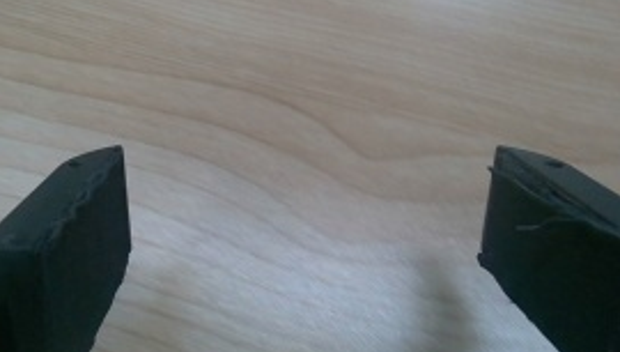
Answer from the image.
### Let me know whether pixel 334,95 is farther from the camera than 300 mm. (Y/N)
N

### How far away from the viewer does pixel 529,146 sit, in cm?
14.0 cm

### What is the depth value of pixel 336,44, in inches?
6.1 in

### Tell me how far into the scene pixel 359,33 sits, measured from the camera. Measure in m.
0.157 m

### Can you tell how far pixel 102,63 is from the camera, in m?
0.146 m

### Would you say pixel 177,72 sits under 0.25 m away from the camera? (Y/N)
Y

